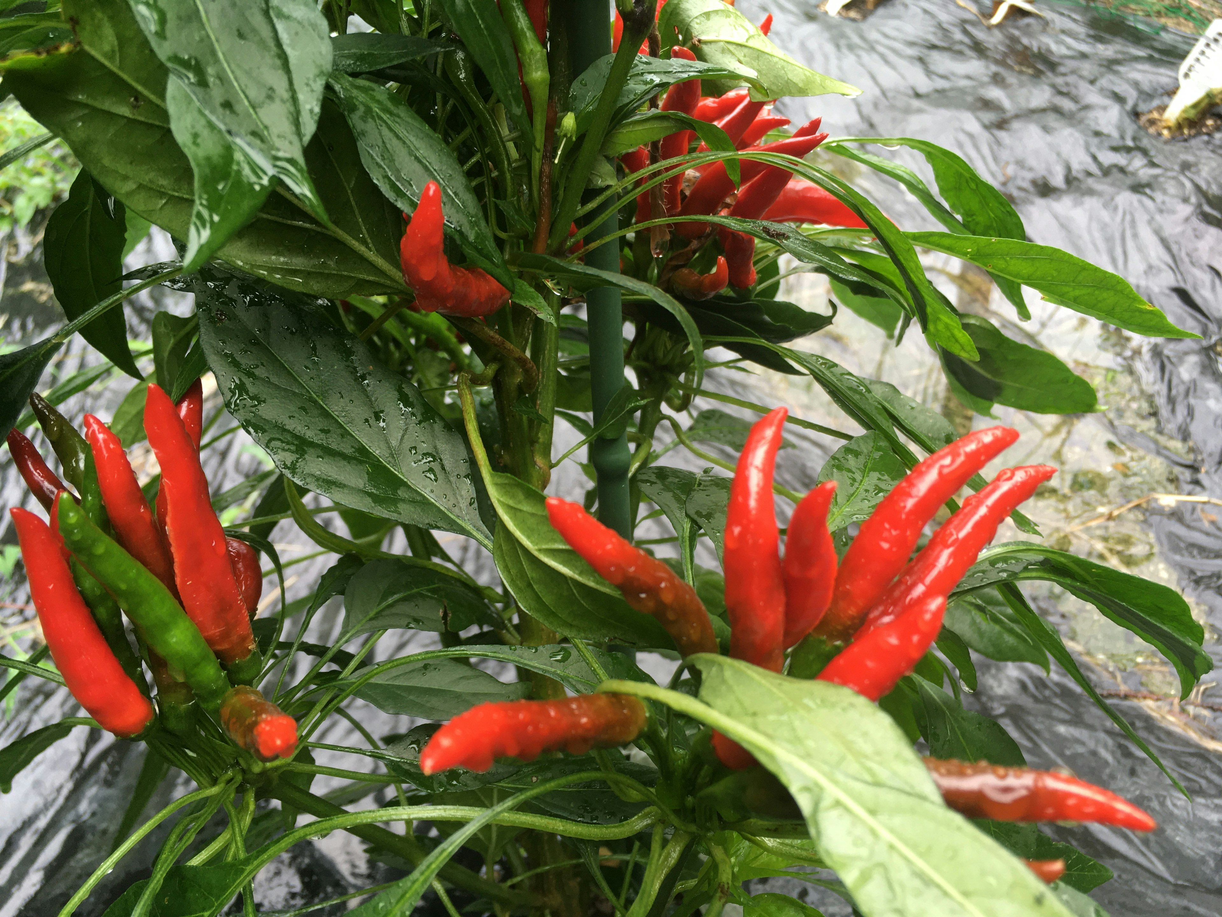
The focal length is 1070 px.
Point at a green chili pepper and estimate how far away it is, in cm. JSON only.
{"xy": [147, 605], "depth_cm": 19.1}
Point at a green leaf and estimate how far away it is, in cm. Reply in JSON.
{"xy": [333, 410], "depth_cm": 22.0}
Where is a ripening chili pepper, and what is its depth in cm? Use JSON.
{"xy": [198, 542], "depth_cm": 19.7}
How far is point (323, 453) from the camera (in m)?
0.215
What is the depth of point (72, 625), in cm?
19.2
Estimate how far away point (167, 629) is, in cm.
19.4
